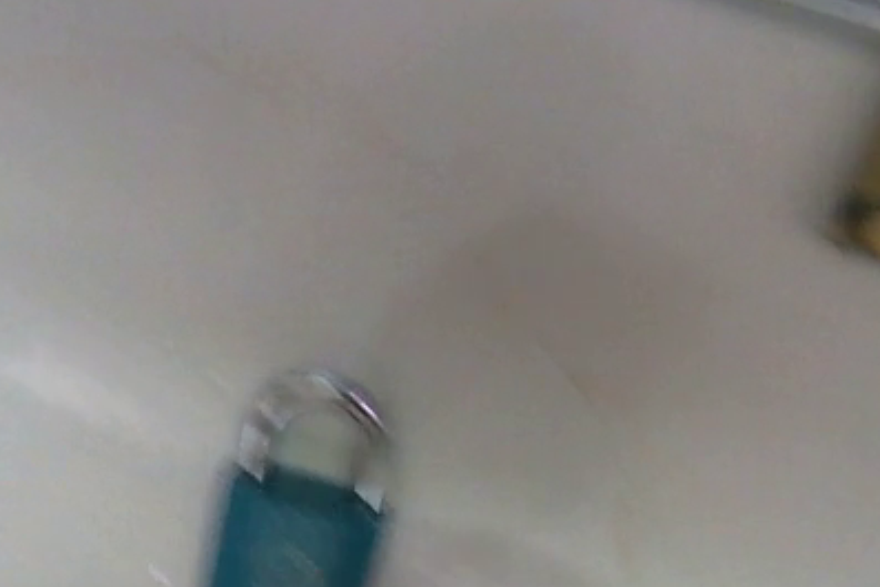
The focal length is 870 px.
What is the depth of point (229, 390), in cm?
13.0
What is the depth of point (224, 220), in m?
0.12
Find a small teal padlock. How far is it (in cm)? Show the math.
Position in the image: (298, 532)
Edges: (230, 489), (380, 529)
Apparent size = sqrt((380 - 230)^2 + (529 - 489)^2) = 155 px
Actual size: about 2.3 cm
Distance from the camera = focal length * actual size / apparent size = 870 * 2.3 / 155 = 12.9 cm
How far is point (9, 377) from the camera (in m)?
0.14
